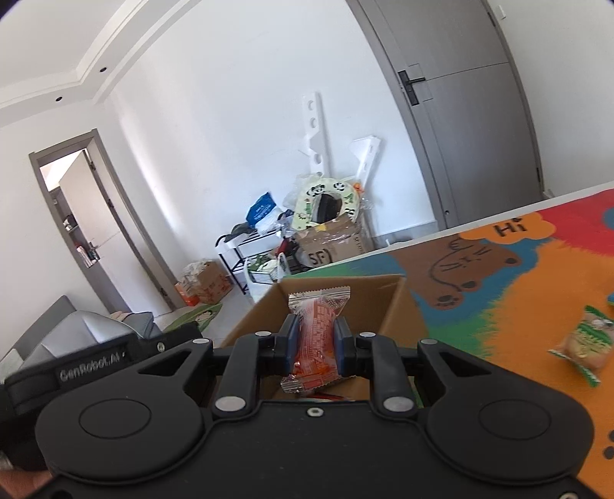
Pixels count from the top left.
How much distance separates the camera from the spot at [324, 168]?
Options: 2.81m | 7.40m | 1.73m | 4.56m
-> 1.73m
How much distance separates the camera from the cardboard box at [399, 303]?
Options: 0.34m | 0.21m
-> 0.21m
How much distance separates the camera from the spot at [195, 159]?
Options: 3.52m | 2.04m | 6.08m | 10.48m
-> 2.04m
How much distance separates the camera from the spot at [314, 146]?
Options: 1.68m | 0.80m
-> 1.68m
How much distance separates the camera from the spot at [385, 43]?
Options: 1.34m | 2.35m
-> 1.34m
How much distance separates the camera from the spot at [240, 66]?
Options: 2.97m | 0.87m | 1.60m | 0.47m
-> 1.60m
